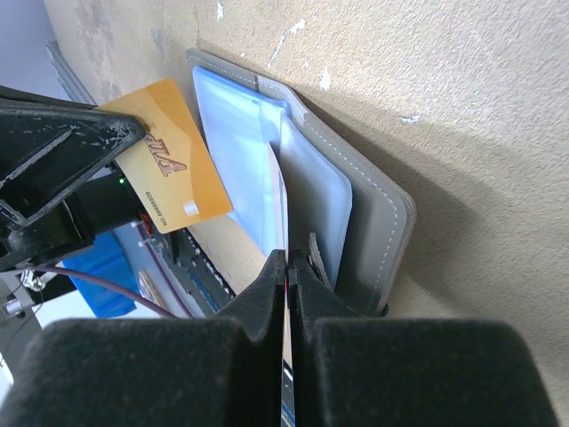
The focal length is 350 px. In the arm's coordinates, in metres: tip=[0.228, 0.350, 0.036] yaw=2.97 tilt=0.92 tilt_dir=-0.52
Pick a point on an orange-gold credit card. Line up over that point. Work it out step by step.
Orange-gold credit card: pixel (170, 156)
Going straight down, the gripper lands at: (302, 247)
Error right in the image ≈ -0.103 m
Error up in the image ≈ 0.010 m
Image right, in the arm's axes = (cos(yaw), sin(yaw)) = (cos(2.97), sin(2.97)) = (-0.985, 0.171)
Image up, in the arm's axes = (-sin(yaw), cos(yaw)) = (-0.171, -0.985)
Move = error right * image right + error up * image up = -0.103 * (-0.985, 0.171) + 0.010 * (-0.171, -0.985) = (0.100, -0.027) m
Goal = tip + move = (0.228, 0.350) + (0.100, -0.027) = (0.328, 0.323) m
Length of the move = sqrt(0.100^2 + (-0.027)^2) = 0.104 m
Lined up before the move (within 0.02 m)? 0.104 >= 0.02, so no
